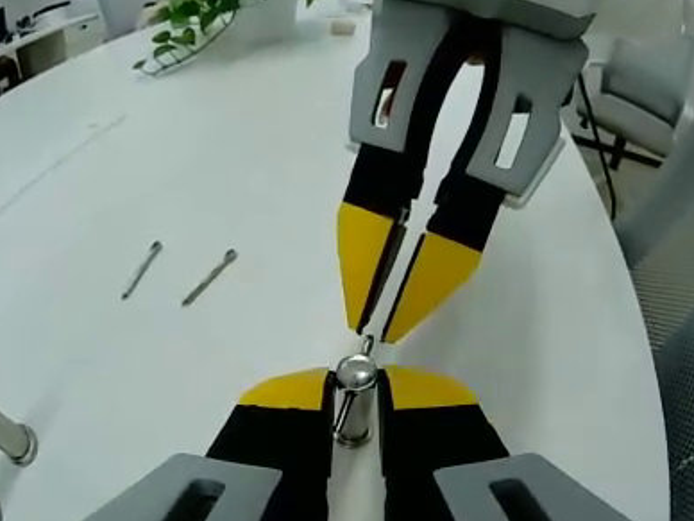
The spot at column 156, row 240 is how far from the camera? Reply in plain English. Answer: 9.8 inches.
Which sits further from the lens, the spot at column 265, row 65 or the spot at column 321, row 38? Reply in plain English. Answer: I think the spot at column 321, row 38.
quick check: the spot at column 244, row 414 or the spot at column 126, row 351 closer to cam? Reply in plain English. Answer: Closer: the spot at column 244, row 414
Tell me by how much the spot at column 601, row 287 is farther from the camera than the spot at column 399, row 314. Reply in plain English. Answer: Looks like 3.6 inches.
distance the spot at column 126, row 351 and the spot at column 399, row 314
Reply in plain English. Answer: Roughly 6.2 inches in a straight line.
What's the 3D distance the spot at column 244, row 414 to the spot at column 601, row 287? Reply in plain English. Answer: I get 9.9 inches.
